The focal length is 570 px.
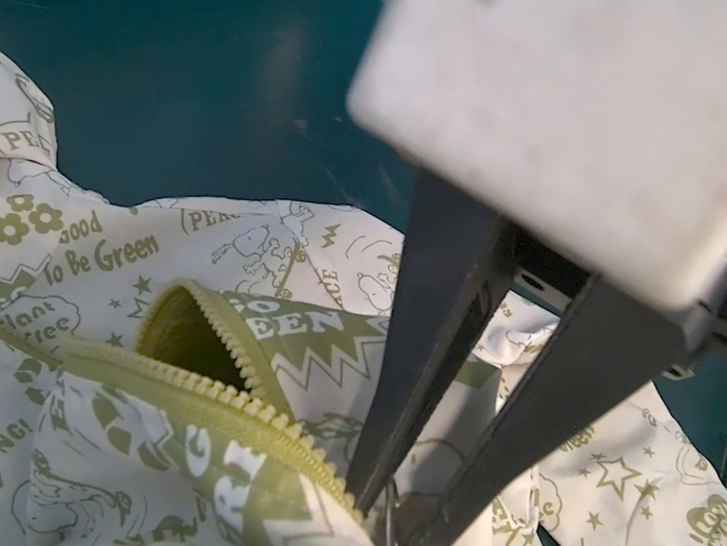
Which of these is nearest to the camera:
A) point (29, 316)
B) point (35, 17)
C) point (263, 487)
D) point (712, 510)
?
point (263, 487)

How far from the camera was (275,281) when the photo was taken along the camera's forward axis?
367 millimetres

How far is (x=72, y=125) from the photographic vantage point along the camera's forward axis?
0.437 metres

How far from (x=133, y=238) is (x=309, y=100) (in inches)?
9.97

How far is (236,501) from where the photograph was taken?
10.9cm

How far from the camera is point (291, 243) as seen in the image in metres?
0.385

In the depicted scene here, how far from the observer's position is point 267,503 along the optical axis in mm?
106

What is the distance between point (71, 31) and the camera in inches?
20.15

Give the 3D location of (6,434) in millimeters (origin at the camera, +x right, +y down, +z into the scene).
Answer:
(-150, 64, 250)

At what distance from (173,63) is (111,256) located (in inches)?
9.76

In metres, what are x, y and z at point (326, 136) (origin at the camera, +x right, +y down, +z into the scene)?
(-0.032, -0.113, 0.517)

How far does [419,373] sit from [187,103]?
1.445 ft

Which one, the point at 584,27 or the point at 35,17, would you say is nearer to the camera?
the point at 584,27

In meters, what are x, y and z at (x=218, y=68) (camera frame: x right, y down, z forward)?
(-0.132, -0.175, 0.537)

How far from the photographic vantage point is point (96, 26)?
0.527m

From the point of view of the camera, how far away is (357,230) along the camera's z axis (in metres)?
0.421

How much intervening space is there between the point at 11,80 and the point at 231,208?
153 mm

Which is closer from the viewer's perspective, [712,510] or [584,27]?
[584,27]

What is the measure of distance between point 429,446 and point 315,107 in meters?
0.457

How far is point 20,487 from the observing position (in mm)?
239

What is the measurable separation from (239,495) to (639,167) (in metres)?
0.090

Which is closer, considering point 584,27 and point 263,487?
point 584,27

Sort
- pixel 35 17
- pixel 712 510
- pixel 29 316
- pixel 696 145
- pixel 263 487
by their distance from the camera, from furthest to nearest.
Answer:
pixel 35 17
pixel 712 510
pixel 29 316
pixel 263 487
pixel 696 145
